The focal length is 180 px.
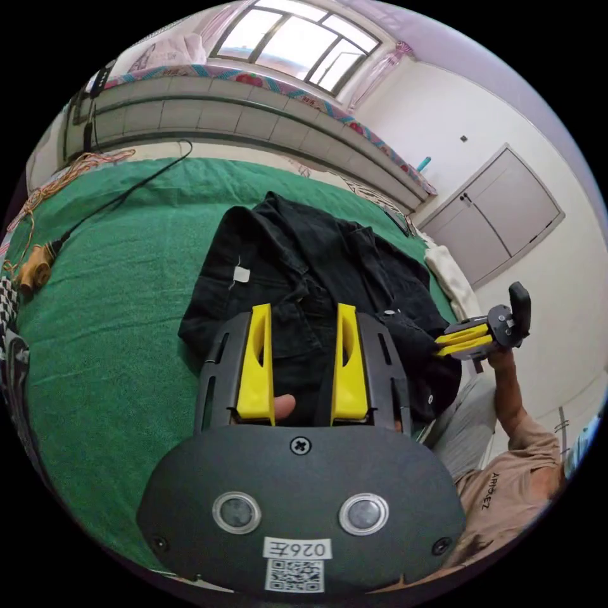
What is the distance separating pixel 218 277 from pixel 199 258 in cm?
5.1

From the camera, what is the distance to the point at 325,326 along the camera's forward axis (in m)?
0.26

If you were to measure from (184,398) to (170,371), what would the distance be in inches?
1.21

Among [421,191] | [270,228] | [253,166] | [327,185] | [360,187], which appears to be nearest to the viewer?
[270,228]

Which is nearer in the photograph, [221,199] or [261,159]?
[221,199]

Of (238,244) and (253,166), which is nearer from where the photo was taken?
(238,244)

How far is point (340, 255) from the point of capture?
343 millimetres

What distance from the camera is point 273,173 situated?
40.8cm

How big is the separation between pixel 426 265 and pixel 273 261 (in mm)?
769

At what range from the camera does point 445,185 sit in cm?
164.9

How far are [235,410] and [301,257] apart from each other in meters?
0.27

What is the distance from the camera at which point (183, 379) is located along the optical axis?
0.480ft

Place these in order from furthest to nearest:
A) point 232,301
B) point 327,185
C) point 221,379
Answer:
point 327,185
point 232,301
point 221,379

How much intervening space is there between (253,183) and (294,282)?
0.29 m

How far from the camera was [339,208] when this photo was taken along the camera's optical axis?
489mm

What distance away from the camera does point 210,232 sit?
9.64 inches

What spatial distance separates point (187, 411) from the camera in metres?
0.13

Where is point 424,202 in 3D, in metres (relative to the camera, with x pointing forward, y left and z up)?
(1.987, -1.709, 1.559)

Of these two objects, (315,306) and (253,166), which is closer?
(315,306)

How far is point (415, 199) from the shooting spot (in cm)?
192.0

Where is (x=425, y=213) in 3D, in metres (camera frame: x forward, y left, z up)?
(2.031, -1.713, 1.407)

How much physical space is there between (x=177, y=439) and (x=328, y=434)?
167 mm

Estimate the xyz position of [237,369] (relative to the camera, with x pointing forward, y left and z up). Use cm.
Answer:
(7.6, 3.2, -2.7)
